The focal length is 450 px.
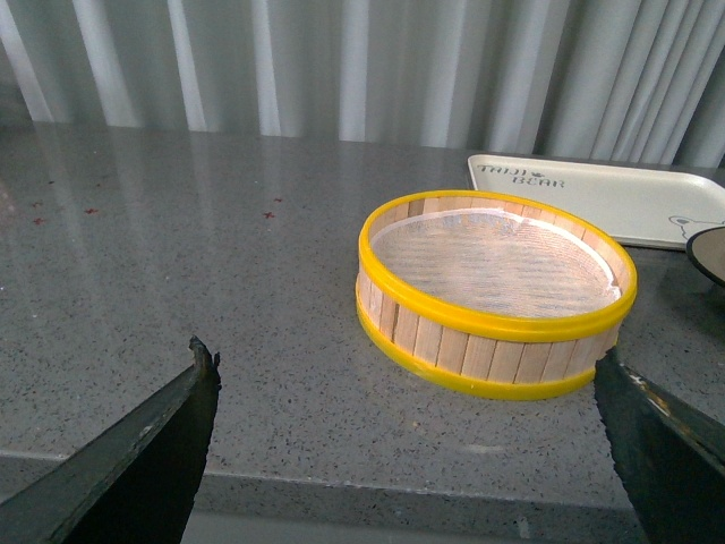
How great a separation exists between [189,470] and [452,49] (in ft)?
2.522

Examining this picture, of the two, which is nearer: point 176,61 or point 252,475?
point 252,475

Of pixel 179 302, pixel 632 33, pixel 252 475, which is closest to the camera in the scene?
pixel 252 475

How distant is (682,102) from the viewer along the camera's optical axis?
728 mm

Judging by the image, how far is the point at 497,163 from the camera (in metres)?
0.745

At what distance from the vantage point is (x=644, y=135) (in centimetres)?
76.8

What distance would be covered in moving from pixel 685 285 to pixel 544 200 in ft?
0.744

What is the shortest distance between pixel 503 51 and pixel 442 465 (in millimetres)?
703

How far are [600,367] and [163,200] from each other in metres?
0.565

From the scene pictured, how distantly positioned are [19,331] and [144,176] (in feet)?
1.125

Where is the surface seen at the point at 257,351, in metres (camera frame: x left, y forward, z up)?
(0.078, 0.339, -0.054)

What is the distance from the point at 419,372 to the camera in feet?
1.058

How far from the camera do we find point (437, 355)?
1.014 feet

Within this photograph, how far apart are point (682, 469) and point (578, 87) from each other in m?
0.813

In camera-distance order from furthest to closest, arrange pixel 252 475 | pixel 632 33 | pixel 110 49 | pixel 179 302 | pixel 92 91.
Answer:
1. pixel 92 91
2. pixel 110 49
3. pixel 632 33
4. pixel 179 302
5. pixel 252 475

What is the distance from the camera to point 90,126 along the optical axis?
832mm

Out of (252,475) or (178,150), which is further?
(178,150)

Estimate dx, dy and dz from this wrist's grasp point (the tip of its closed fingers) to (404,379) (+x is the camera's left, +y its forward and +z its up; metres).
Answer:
(-0.022, 0.220, -0.050)

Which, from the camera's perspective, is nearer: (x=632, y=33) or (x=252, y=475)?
(x=252, y=475)

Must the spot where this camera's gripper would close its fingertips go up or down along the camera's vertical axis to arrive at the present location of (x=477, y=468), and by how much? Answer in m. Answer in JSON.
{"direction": "down", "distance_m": 0.090}

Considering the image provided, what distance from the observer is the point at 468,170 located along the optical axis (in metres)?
0.720

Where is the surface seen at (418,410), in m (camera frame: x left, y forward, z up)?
(-0.037, 0.298, -0.087)

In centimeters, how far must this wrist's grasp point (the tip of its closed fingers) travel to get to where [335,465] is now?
18.3

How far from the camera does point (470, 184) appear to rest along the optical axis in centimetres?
66.6

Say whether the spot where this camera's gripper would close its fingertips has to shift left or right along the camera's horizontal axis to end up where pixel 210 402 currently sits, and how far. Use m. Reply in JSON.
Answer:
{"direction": "left", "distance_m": 0.040}

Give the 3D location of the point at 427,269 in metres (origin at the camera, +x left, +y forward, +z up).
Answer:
(-0.057, 0.396, 0.009)

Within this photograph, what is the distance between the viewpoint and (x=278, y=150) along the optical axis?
0.757 m
